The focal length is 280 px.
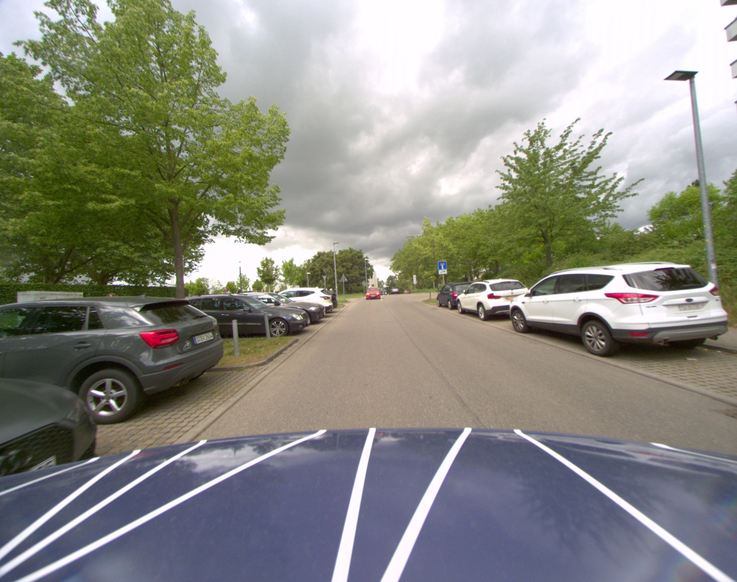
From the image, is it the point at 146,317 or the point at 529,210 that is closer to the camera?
the point at 146,317

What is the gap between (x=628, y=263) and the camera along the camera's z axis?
10.3 metres

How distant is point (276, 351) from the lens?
738cm

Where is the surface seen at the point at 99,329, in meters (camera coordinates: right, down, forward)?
(-3.25, 0.46, 3.48)

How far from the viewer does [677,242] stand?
9.55 meters

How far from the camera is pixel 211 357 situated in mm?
4414

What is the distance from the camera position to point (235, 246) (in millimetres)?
8236

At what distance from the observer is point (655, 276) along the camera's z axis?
467 cm

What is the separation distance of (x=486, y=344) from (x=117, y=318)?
7511mm

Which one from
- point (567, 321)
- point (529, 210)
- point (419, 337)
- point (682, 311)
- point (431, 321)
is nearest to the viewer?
point (682, 311)

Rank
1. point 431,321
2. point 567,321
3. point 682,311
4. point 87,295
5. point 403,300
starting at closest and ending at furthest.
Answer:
point 682,311 → point 567,321 → point 431,321 → point 87,295 → point 403,300

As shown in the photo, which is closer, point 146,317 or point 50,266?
point 146,317

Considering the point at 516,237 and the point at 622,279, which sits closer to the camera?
the point at 622,279

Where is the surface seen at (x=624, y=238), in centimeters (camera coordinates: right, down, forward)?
(1007, -207, 1089)

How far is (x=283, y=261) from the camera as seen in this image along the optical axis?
4179cm

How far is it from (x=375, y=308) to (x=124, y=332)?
17345 millimetres

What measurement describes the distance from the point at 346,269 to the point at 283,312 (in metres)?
48.9

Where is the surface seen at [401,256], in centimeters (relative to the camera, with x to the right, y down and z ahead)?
(811, -846, 6918)

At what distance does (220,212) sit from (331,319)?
954 centimetres

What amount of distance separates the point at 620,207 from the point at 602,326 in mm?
14731

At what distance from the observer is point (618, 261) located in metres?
11.3

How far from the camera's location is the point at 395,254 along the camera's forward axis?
70.3 meters

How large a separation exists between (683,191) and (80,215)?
65775 mm
